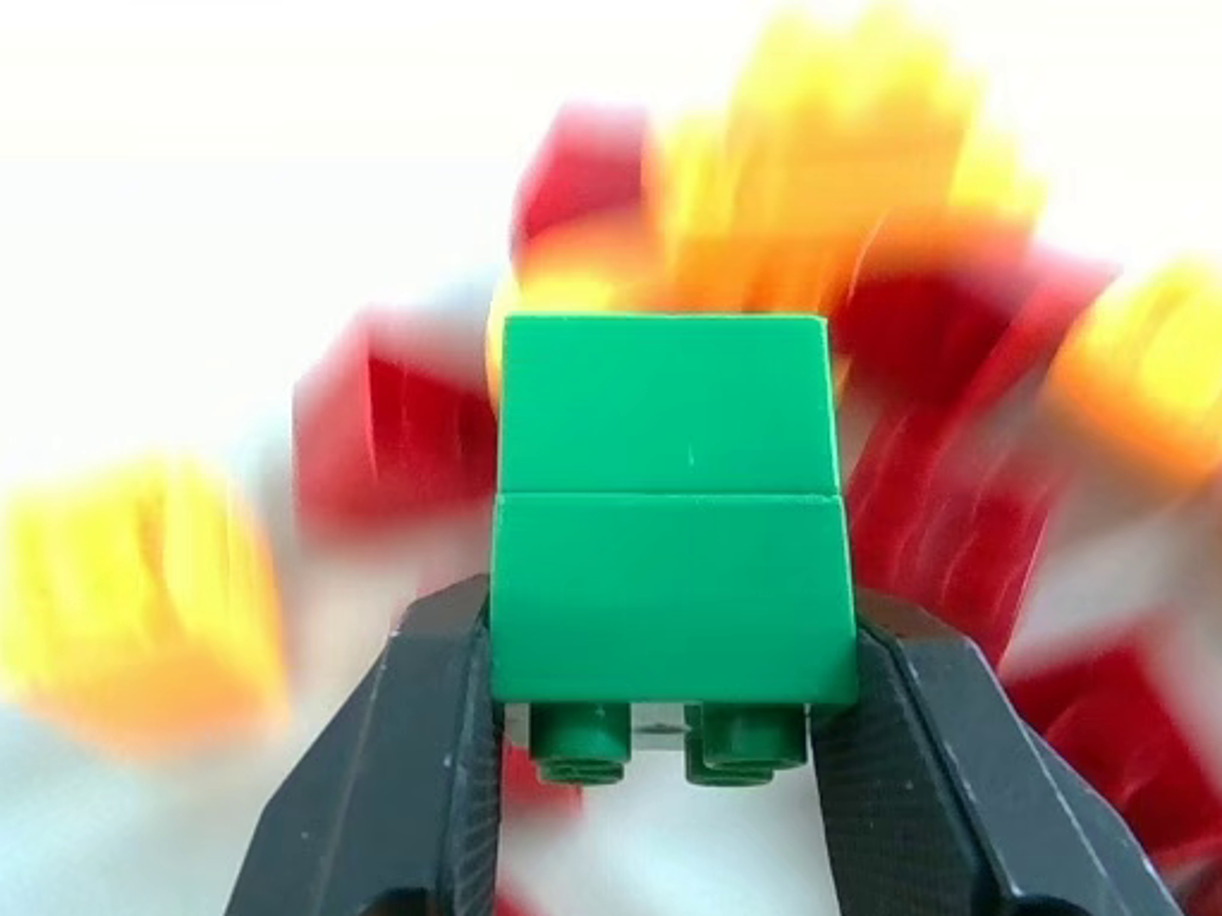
<question>How far does the green block @ (622, 405) lie from the point of view of this shot? Give it in centimetres.</question>
<answer>9.1 cm</answer>
<question>What would a ruler say the green block @ (622, 405) is, lengthwise? Give it in centimetres.</question>
<answer>3.1 cm</answer>
